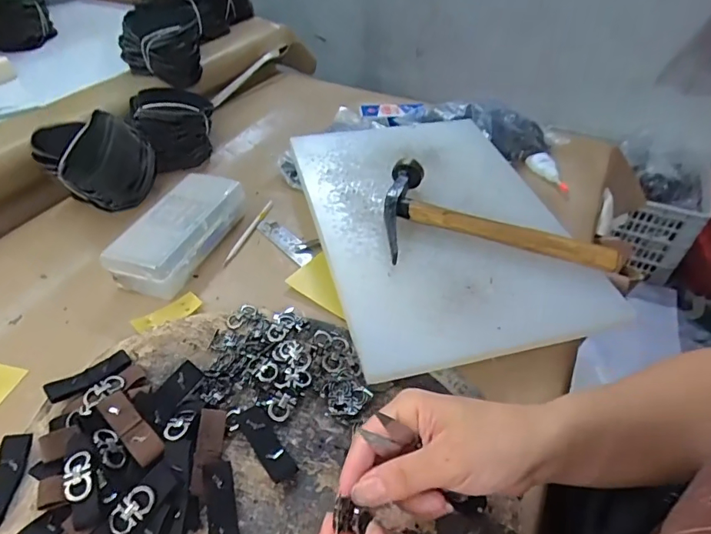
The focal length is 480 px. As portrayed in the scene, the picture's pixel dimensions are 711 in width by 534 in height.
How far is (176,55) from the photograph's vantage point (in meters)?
0.741

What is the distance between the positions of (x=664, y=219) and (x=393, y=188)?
120.5 centimetres

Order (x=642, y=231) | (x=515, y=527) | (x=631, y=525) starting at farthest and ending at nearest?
(x=642, y=231) → (x=631, y=525) → (x=515, y=527)

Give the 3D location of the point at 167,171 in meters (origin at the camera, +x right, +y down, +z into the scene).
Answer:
(-0.266, -0.134, 0.680)

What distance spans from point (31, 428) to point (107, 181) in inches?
11.44

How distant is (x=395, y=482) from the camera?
0.267m

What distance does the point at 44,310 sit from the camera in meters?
0.482

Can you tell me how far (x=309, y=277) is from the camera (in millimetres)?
495

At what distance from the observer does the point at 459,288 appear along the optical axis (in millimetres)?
448

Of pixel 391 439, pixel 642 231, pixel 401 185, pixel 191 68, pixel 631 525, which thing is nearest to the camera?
pixel 391 439

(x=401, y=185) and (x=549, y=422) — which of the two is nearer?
(x=549, y=422)

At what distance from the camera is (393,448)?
0.942 ft

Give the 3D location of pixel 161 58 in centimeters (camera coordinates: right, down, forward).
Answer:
(-30.0, -32.3, 74.6)

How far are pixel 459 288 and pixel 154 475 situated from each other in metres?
0.288

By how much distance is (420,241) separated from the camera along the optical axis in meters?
0.488

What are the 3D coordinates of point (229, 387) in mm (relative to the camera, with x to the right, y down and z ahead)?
(-102, 97, 390)

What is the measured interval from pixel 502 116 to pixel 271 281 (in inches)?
17.00

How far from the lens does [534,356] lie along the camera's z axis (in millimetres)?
429

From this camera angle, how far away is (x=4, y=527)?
0.314 m

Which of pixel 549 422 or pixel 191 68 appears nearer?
pixel 549 422

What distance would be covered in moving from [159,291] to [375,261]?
0.715 feet

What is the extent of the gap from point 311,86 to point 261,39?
0.201m

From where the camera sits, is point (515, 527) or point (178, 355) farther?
point (178, 355)
